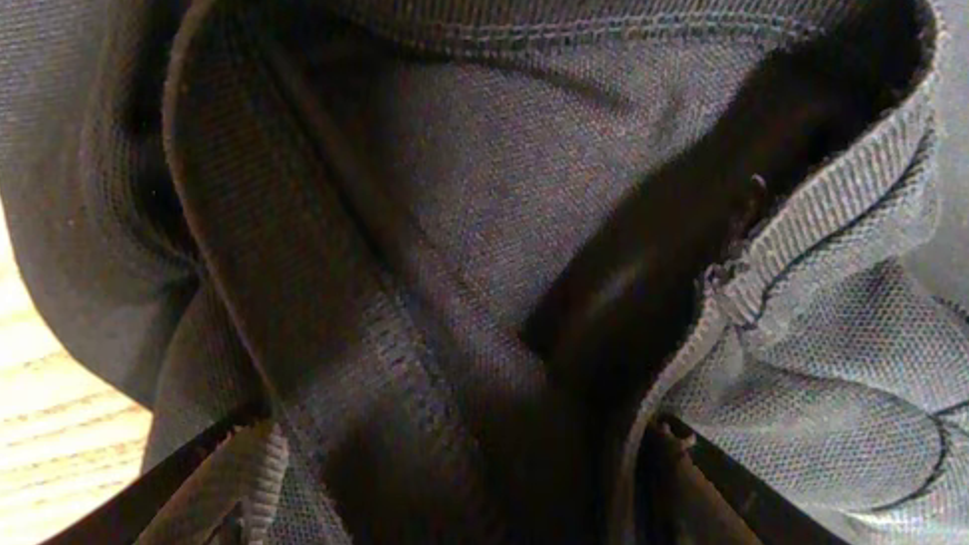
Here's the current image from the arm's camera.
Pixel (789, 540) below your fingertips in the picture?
Yes.

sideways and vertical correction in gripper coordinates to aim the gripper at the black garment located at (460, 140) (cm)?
right by 0.1 / up by 3.2

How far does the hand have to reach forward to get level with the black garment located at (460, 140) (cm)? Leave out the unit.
3.9

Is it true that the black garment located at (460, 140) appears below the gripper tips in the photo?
No.

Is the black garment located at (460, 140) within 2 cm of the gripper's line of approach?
No.

